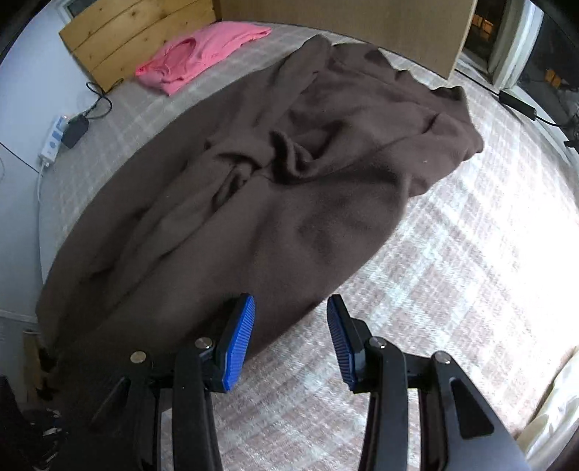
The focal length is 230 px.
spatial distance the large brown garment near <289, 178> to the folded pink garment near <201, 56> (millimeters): 299
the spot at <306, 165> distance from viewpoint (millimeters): 151
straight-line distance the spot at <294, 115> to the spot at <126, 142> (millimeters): 235
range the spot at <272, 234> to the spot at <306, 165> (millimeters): 54
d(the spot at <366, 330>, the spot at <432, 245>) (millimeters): 102
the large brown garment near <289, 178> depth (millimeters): 154
